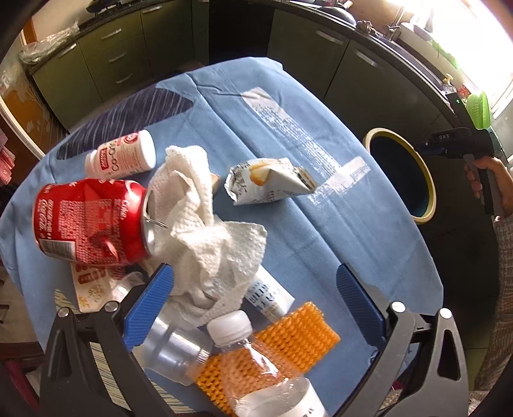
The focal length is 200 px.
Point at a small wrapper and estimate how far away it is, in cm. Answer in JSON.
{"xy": [262, 180], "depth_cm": 18.2}
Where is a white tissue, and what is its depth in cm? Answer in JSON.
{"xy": [214, 259], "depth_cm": 15.0}
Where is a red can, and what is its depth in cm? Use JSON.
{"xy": [88, 222], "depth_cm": 10.6}
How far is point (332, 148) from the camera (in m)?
0.25
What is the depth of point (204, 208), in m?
0.16
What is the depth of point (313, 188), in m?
0.19
